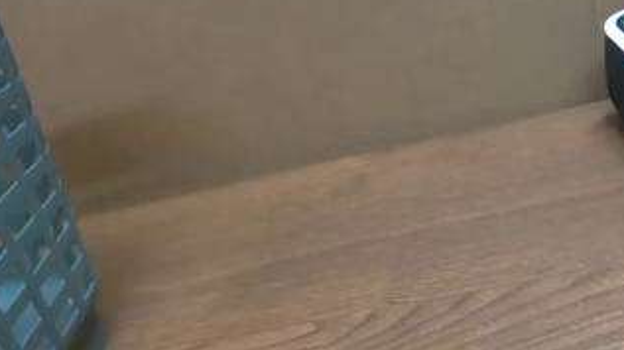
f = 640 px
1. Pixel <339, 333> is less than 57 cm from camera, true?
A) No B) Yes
B
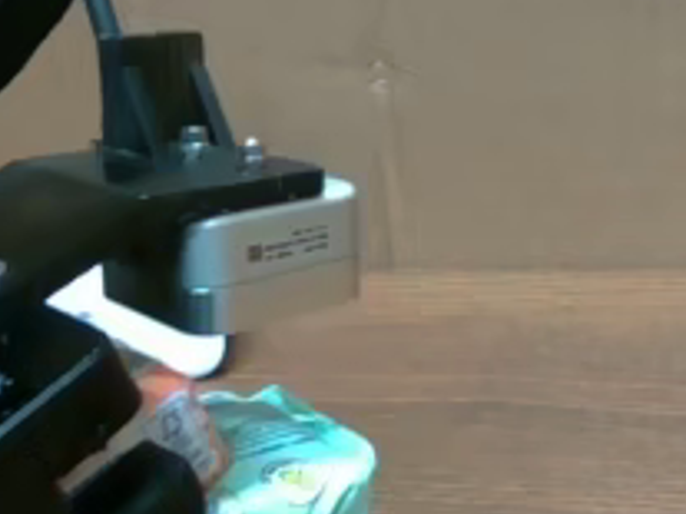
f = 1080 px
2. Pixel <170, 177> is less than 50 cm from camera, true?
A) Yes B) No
A
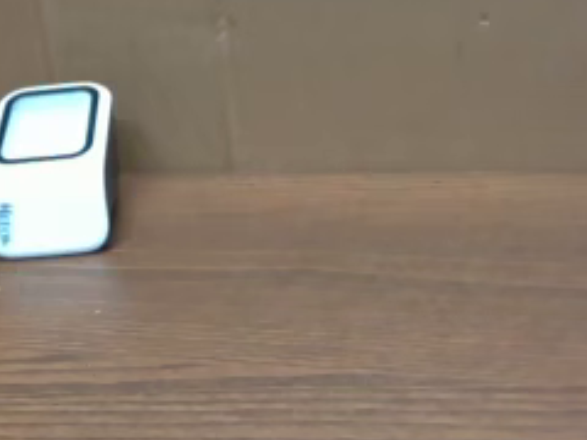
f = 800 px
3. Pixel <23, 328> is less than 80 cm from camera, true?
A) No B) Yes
B
